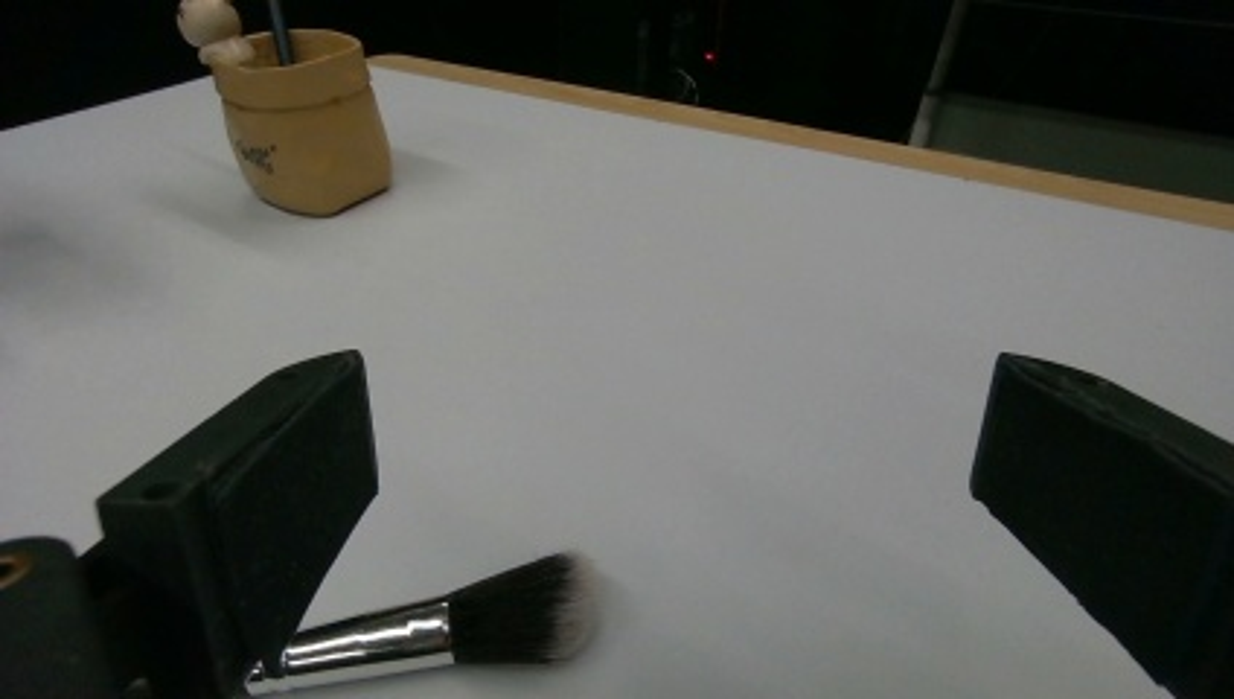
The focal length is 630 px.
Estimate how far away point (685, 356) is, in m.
0.24
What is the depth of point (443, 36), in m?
1.41
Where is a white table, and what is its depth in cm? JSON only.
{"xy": [758, 292], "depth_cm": 27.4}
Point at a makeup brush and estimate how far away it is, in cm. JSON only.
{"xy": [440, 630], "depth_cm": 14.7}
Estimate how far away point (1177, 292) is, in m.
0.27
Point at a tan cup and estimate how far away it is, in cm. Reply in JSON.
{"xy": [304, 123], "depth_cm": 30.8}
